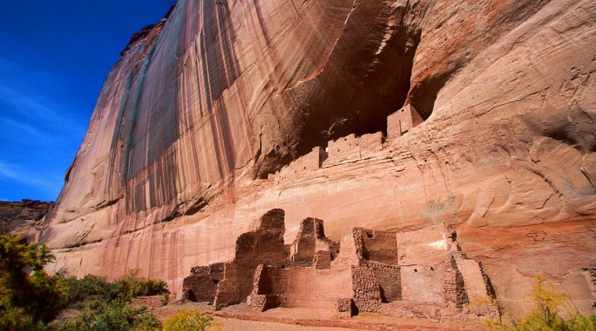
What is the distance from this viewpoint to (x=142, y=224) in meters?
27.7

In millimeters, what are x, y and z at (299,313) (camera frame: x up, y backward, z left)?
(-4226, -11266, -44)

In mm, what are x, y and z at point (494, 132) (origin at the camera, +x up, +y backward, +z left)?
(925, -10930, -5449)

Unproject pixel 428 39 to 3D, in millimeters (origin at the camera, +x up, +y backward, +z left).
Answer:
(4679, -14562, -4826)

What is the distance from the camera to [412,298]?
11.3 meters

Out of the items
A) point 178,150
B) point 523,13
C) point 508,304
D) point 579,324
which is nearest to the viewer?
point 579,324

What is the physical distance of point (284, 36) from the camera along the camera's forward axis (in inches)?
699

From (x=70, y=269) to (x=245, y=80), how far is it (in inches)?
950

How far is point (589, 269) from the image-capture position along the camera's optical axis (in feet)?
27.8

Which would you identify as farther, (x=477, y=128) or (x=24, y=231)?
(x=24, y=231)

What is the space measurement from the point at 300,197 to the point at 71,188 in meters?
33.4

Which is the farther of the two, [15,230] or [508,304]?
[15,230]

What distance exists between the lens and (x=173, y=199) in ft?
83.0

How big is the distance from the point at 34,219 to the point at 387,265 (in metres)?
55.7

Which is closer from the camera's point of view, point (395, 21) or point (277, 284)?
point (277, 284)

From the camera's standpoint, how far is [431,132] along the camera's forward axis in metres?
12.9

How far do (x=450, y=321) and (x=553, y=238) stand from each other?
3163mm

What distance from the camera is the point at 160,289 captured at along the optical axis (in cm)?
2089

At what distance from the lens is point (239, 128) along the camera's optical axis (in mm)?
20859

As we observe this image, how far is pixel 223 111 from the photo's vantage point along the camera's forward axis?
21656 millimetres

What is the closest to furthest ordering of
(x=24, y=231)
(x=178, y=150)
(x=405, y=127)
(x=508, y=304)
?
(x=508, y=304), (x=405, y=127), (x=178, y=150), (x=24, y=231)

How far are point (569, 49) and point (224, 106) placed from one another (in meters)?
16.0

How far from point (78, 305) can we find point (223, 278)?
6393mm
